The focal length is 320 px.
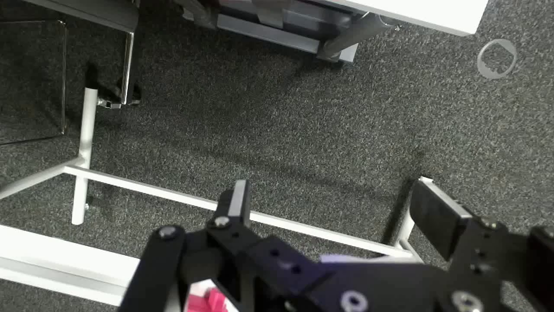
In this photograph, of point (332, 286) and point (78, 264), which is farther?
point (78, 264)

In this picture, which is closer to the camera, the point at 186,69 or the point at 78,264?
the point at 78,264

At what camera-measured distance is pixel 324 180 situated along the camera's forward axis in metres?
1.32

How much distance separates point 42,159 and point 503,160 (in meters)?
1.97

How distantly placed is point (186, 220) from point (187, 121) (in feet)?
1.60

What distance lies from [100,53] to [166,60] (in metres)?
0.28

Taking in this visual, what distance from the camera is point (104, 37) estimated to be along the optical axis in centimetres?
124.3

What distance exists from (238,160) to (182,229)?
47.80 inches

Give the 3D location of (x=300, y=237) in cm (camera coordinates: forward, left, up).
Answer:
(134.7, -9.8, -34.6)

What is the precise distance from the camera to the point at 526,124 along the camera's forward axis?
49.18 inches

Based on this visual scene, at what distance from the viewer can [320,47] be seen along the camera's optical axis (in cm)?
111.4

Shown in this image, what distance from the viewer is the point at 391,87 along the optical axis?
3.987ft

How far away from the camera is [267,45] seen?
1.19m

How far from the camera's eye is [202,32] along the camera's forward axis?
119.7 centimetres

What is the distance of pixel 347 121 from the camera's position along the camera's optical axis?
1.25m

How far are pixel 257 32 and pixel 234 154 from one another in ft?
1.60

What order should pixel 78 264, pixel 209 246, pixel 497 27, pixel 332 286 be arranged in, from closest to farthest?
pixel 332 286 < pixel 209 246 < pixel 78 264 < pixel 497 27

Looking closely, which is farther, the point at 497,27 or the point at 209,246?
the point at 497,27

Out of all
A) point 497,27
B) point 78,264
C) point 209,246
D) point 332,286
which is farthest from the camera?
point 497,27

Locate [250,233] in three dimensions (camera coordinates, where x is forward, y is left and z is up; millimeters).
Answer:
(111, 9, -27)

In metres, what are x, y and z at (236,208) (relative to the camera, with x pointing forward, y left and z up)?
(0.128, 0.017, -0.021)

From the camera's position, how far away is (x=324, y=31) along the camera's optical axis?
1.02m

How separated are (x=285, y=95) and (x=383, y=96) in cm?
38.2
